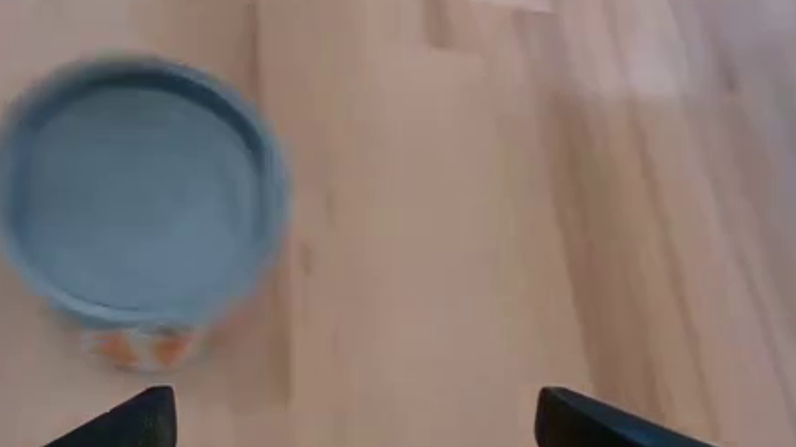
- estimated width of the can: 6.5 cm
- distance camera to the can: 13.7 cm
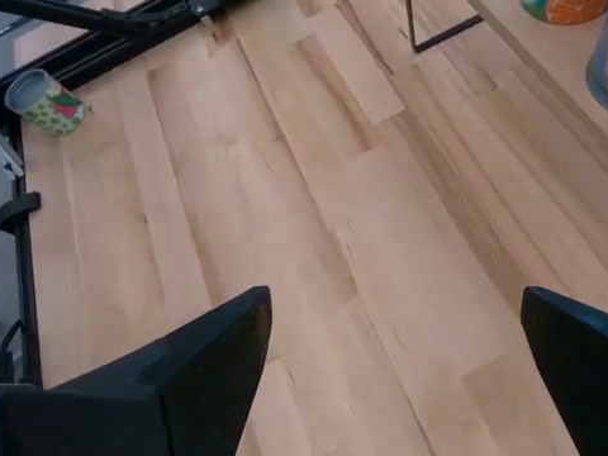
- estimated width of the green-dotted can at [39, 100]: 5.6 cm
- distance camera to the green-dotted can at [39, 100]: 50.8 cm
